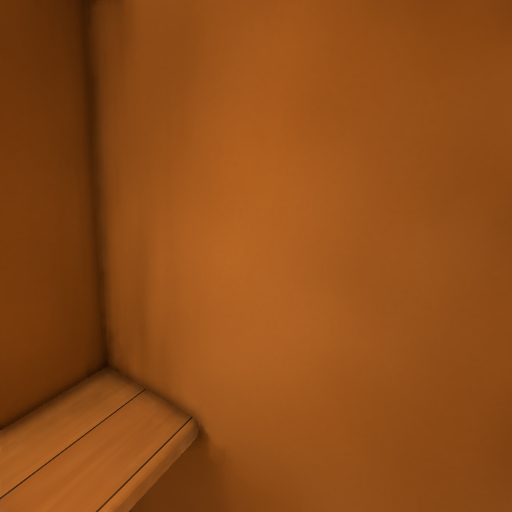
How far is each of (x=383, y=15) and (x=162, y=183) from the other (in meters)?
0.350

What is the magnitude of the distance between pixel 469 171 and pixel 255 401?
0.429 m

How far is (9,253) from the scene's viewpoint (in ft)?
1.632

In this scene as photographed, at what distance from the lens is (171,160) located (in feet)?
1.631

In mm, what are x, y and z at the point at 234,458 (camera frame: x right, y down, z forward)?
(-38, 356, 594)

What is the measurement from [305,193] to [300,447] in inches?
14.99

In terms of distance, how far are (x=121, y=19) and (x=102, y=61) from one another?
2.72 inches

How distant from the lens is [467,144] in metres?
0.317

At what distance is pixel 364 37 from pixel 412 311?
0.957ft

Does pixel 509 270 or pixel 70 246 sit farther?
pixel 70 246

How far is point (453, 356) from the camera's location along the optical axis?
1.215 feet

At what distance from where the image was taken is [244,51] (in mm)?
401

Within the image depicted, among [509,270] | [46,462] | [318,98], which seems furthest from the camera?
[46,462]

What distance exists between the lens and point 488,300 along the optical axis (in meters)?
0.340

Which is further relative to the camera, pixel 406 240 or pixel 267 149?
pixel 267 149

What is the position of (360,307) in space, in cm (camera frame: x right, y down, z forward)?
(12.7, 6.2, 40.9)

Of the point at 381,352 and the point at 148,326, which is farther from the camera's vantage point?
the point at 148,326

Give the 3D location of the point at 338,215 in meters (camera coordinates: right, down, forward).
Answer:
(0.096, -0.047, 0.394)

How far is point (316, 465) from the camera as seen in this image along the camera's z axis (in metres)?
0.505

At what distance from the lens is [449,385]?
14.97 inches

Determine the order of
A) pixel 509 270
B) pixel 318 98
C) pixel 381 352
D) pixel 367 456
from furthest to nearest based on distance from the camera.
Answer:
pixel 367 456, pixel 381 352, pixel 318 98, pixel 509 270

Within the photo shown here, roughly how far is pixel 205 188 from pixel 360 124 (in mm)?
223

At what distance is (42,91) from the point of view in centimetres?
48.0
